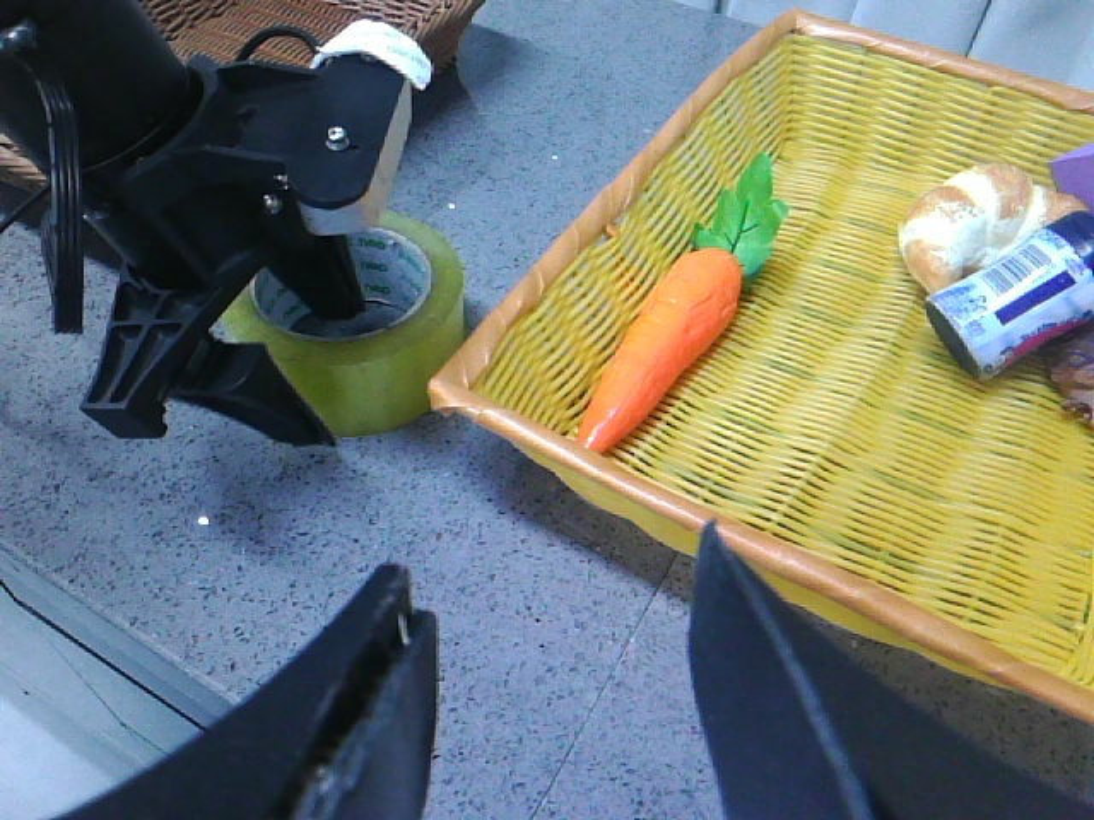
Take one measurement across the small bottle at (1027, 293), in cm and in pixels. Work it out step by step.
Physical span ≈ 4.5 cm
Edge pixels: (1003, 253), (1054, 339)
Span in the image = √((1054 − 1003)² + (339 − 253)²) = 100 px
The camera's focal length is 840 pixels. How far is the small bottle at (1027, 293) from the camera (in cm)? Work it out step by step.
Depth = focal length × physical span / span in the image = 840 × 4.5 / 100 = 37.8 cm
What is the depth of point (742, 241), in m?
0.432
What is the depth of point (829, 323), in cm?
44.1
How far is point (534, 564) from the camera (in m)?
0.346
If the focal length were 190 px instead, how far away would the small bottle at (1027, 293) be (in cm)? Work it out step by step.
Depth = focal length × physical span / span in the image = 190 × 4.5 / 100 = 8.6 cm
